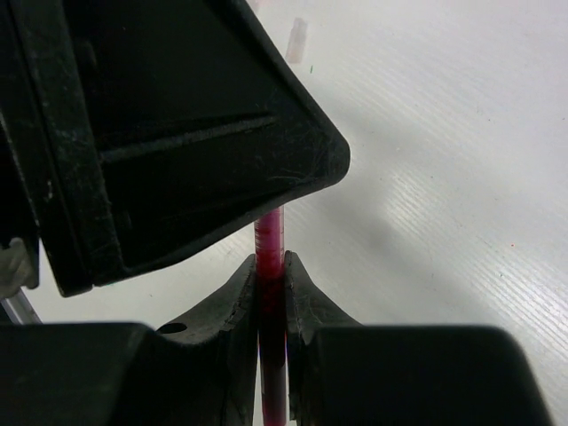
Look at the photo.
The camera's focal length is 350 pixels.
The distance of the red pen at (269, 238) from the pale loose cap at (297, 40) is about 21.1 cm.
The distance of the point at (257, 295) from the point at (238, 378) is about 4.1 cm.
The distance of the point at (487, 232) from the point at (525, 324) is about 5.6 cm.
The distance of the point at (108, 352) from the point at (440, 204) is about 22.1 cm.
The point at (108, 352) lies at roughly 3.3 cm from the camera.
Out of the red pen at (269, 238) and the pale loose cap at (297, 40), closest to the camera is the red pen.
